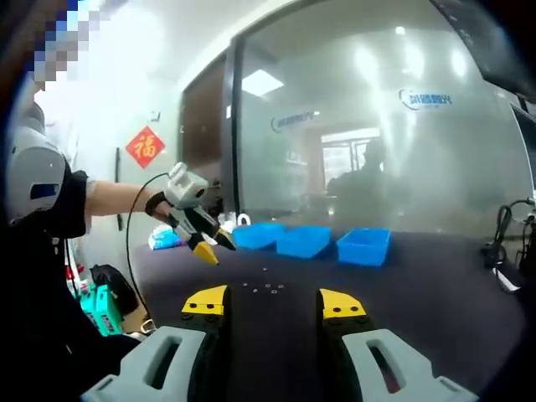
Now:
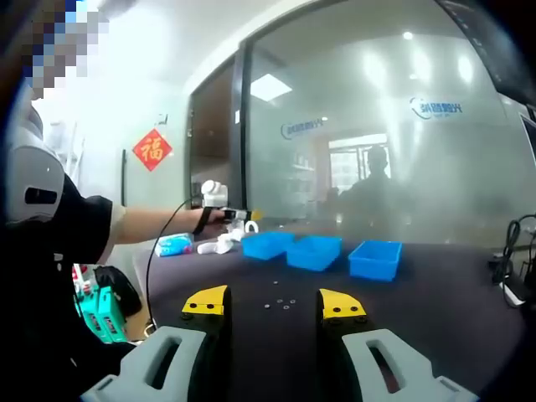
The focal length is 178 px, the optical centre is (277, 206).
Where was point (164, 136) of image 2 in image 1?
[157, 133]
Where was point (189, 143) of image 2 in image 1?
[182, 139]
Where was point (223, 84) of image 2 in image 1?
[214, 80]
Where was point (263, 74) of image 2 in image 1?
[255, 69]
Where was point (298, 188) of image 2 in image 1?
[290, 183]
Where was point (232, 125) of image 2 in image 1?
[223, 120]
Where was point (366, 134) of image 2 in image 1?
[359, 128]
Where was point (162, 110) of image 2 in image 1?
[155, 107]
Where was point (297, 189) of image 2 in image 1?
[290, 183]
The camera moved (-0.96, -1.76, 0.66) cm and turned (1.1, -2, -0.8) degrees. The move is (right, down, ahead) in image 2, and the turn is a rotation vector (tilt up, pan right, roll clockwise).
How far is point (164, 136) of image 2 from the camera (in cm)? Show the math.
Same point in image 1: (157, 133)
Lens distortion: too large to triangulate
Depth ≈ 148.4 cm
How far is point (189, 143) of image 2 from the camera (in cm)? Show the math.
Same point in image 1: (182, 139)
Lens distortion: too large to triangulate
Depth ≈ 169.2 cm
